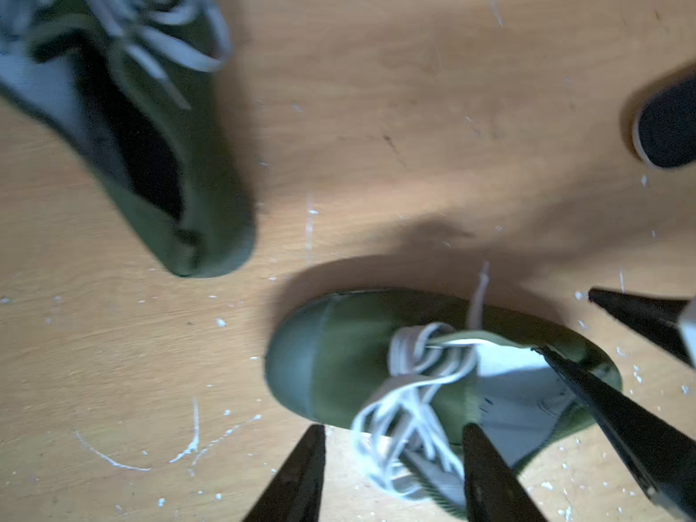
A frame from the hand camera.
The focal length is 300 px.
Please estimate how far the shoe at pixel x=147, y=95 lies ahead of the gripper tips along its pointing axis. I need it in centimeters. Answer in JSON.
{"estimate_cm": 12.5}
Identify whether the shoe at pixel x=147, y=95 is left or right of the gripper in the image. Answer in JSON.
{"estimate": "left"}
